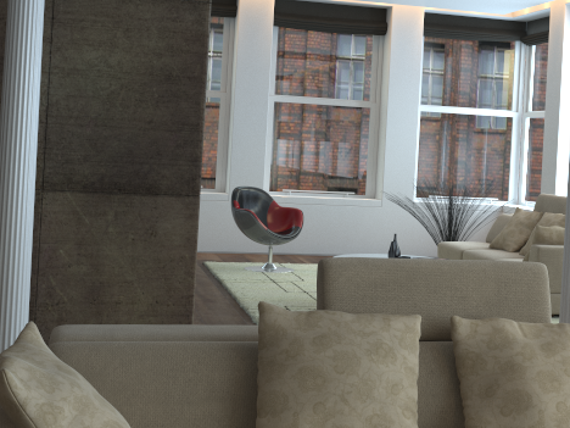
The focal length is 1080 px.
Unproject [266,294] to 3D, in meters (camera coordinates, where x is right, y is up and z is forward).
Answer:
(-0.15, -0.67, 9.23)

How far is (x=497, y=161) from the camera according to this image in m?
13.4

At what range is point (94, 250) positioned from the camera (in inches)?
222

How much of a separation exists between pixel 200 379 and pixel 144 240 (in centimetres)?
248

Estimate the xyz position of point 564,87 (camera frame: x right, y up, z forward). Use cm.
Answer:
(306, 139, 1157)

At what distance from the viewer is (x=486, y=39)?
13.2m

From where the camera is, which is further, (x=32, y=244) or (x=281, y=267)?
(x=281, y=267)

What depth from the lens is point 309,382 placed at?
316 centimetres

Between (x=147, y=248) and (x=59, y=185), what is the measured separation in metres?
0.54

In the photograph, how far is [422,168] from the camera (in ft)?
43.6

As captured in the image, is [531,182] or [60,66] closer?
[60,66]

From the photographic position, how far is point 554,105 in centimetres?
1170

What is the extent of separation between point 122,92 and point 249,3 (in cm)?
709

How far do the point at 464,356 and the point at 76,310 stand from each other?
2776mm

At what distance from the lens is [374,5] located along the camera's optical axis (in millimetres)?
12756

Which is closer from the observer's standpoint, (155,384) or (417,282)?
(155,384)

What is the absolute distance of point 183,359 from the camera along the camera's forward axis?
329 centimetres

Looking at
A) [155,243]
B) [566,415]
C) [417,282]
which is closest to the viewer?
[566,415]

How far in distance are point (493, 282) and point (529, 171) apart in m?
9.97

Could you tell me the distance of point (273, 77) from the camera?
12.9 metres

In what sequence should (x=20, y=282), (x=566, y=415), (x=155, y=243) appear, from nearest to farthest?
1. (x=566, y=415)
2. (x=20, y=282)
3. (x=155, y=243)

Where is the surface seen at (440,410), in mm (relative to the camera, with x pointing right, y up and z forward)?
(480, -604, 3346)

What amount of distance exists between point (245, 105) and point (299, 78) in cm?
86
